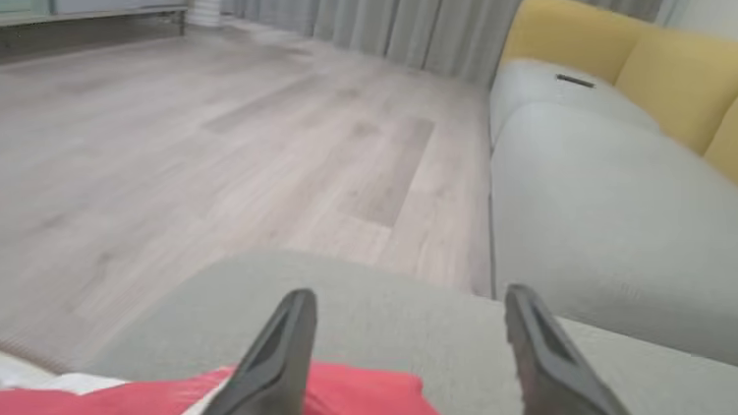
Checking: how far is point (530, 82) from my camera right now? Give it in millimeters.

Roughly 1893 mm.

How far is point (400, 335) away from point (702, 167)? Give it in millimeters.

Roughly 1144 mm.

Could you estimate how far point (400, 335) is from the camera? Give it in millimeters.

Roughly 341 mm.

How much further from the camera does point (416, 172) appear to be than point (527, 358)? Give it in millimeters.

Roughly 1652 mm.

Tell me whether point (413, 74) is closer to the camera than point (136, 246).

Nope.

